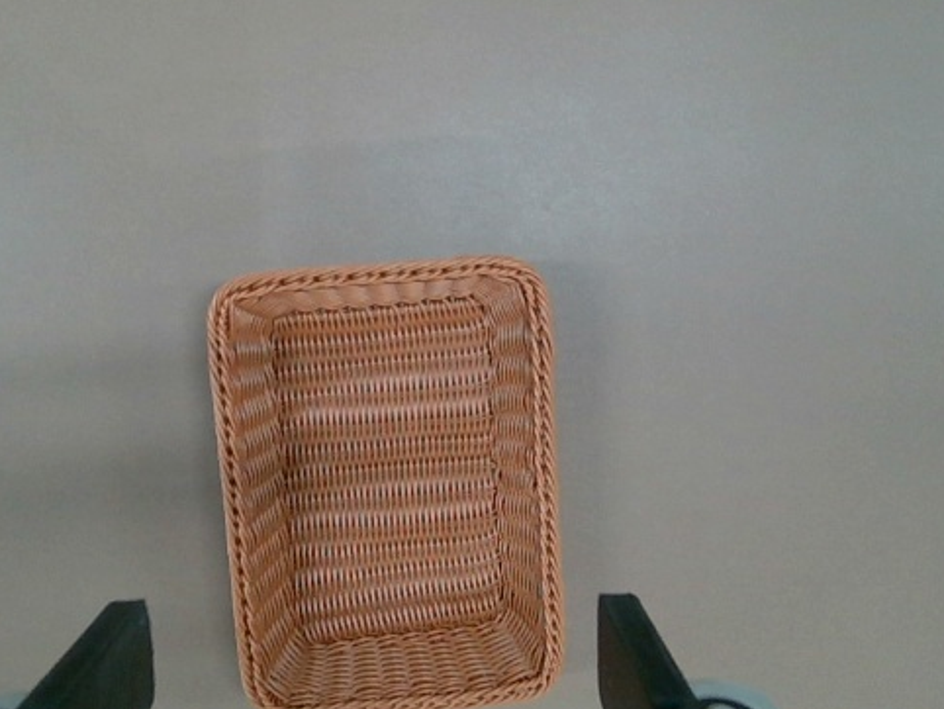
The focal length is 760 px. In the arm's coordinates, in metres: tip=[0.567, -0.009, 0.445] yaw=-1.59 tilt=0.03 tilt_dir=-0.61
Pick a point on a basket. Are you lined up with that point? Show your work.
Basket: pixel (384, 390)
Going straight down, the gripper lands at: (397, 358)
Offset right in the image ≈ -0.012 m
Offset up in the image ≈ -0.025 m
Image right, in the arm's axes = (cos(yaw), sin(yaw)) = (cos(-1.59), sin(-1.59)) = (-0.019, -1.000)
Image up, in the arm's axes = (-sin(yaw), cos(yaw)) = (1.000, -0.019)
Move = offset right × image right + offset up × image up = -0.012 × (-0.019, -1.000) + (-0.025) × (1.000, -0.019) = (-0.025, 0.012) m
Goal = tip + move = (0.567, -0.009) + (-0.025, 0.012) = (0.542, 0.003) m
Length of the move = √((-0.025)² + 0.012²) = 0.028 m
Lined up (within 0.02 m)? 0.028 ≥ 0.02, so no
